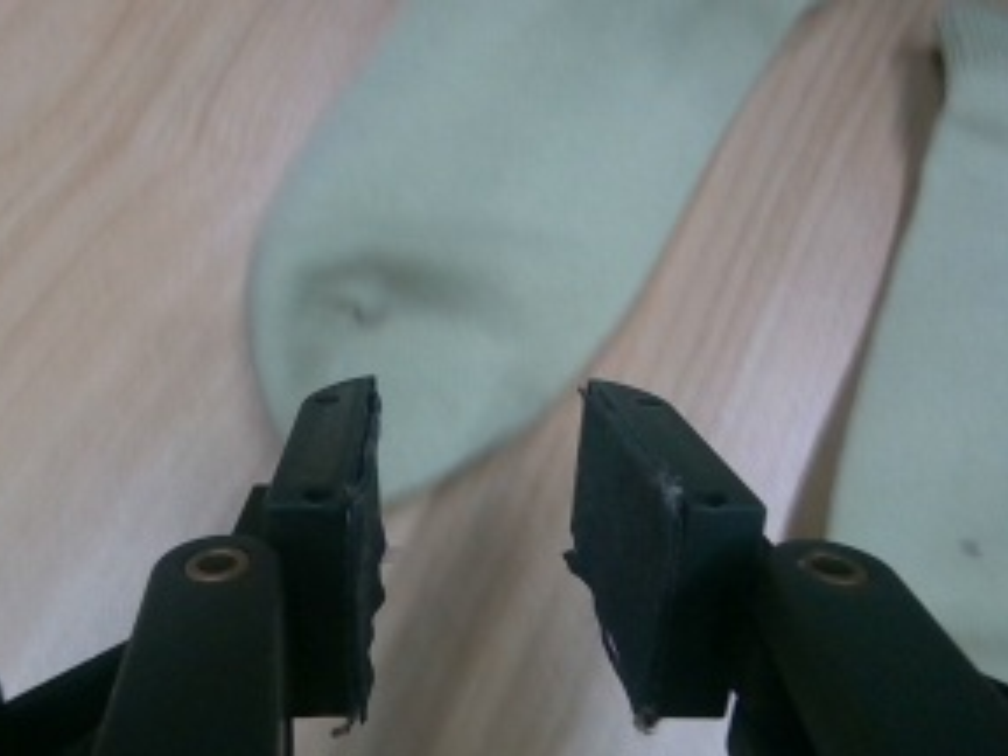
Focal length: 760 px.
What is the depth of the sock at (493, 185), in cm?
16.6
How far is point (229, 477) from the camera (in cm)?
14.5
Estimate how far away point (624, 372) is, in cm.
14.7
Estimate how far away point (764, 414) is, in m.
0.143
